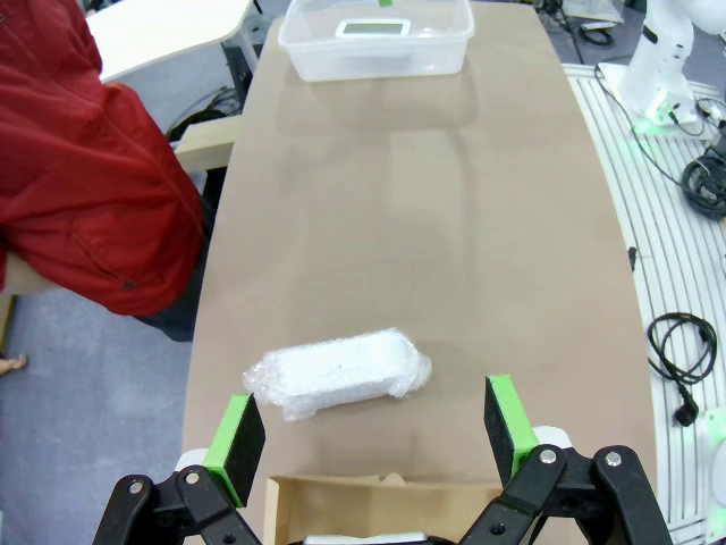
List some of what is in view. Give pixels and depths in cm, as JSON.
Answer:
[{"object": "red jacket", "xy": [81, 172], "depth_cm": 45.3}, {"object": "brown cardboard box", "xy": [340, 504], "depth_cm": 41.7}]

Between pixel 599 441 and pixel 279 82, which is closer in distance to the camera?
pixel 599 441

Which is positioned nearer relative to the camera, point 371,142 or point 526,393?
point 526,393

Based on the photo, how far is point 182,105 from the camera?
211.0 centimetres

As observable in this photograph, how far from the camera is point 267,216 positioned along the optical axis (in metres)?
0.585

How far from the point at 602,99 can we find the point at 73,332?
223.8 cm

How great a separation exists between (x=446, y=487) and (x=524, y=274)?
28.4 centimetres

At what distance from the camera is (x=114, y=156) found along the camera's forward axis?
1.623ft

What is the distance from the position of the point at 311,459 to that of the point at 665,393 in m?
0.557

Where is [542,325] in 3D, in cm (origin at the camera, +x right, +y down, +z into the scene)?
(21.6, 5.7, 47.5)

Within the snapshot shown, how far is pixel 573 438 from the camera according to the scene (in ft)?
1.364

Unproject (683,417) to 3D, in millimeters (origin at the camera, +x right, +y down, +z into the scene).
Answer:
(502, 219, 491)

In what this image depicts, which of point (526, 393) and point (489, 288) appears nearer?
point (526, 393)

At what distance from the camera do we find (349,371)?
1.322 ft

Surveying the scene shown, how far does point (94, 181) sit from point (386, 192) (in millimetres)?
420

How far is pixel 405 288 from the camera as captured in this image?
0.516 m

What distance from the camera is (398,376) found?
0.394m

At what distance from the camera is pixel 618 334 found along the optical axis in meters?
0.455
